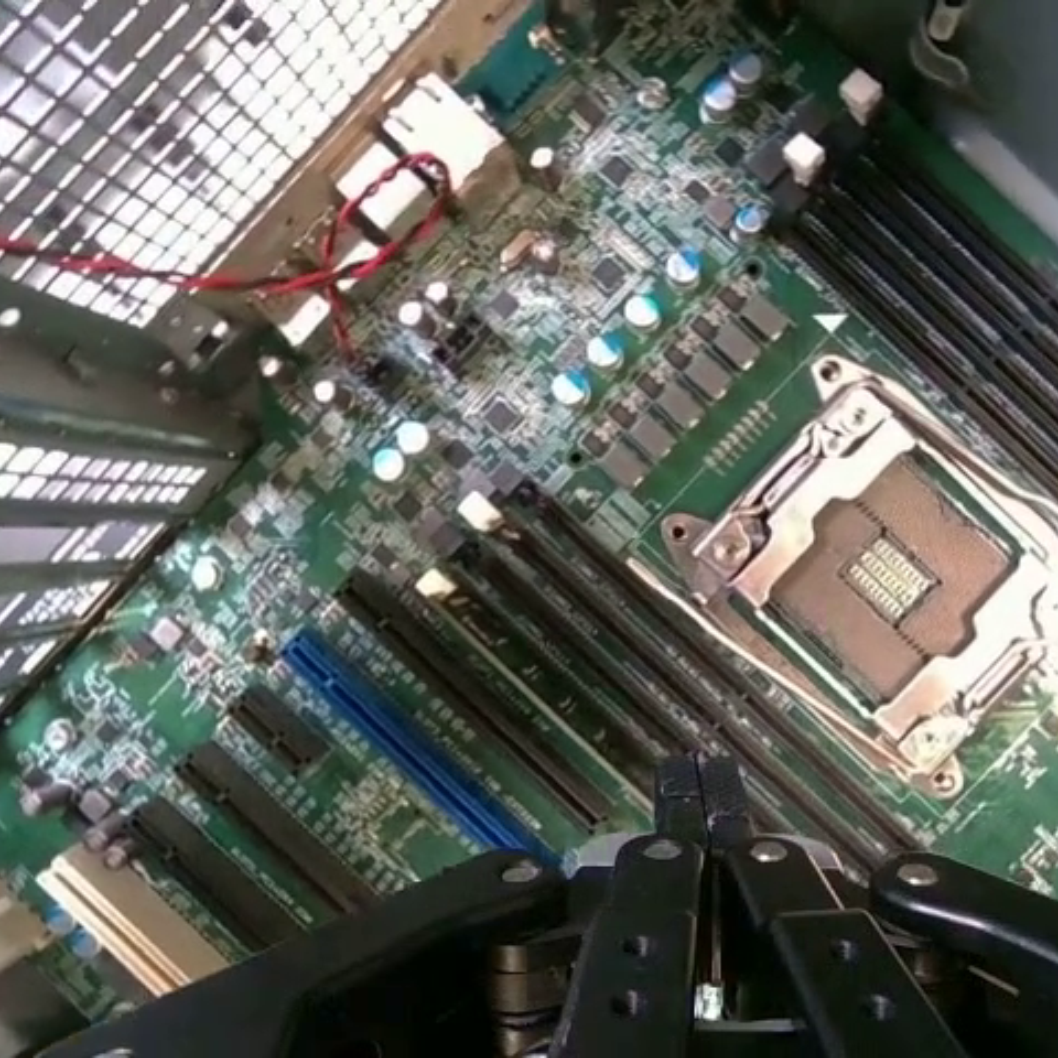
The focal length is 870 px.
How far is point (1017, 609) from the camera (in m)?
0.217
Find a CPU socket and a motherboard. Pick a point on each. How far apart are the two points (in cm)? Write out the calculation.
CPU socket: at (904, 578), depth ≈ 22.0 cm
Motherboard: at (688, 457), depth ≈ 22.2 cm
Gap across the image ≈ 6.3 cm
Depth gap = 22.2 − 22.0 = 0.2 cm
Total distance = √(gap across the image² + depth gap²) = √(6.3² + 0.2²) = 6.3 cm
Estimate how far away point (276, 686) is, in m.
0.226
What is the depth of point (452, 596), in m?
0.214
